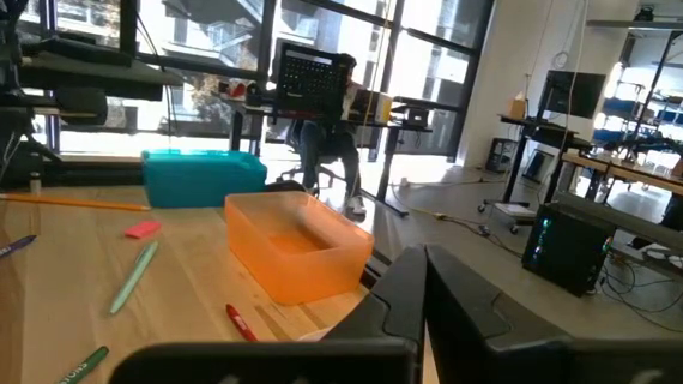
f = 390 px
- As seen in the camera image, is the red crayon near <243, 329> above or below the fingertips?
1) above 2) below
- 2)
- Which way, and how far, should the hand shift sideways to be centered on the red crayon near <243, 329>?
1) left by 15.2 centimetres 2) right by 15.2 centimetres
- 1)
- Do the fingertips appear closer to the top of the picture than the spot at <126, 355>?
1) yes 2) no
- 1)
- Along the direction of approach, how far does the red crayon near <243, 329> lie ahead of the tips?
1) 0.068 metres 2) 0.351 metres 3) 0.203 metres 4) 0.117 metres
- 3)
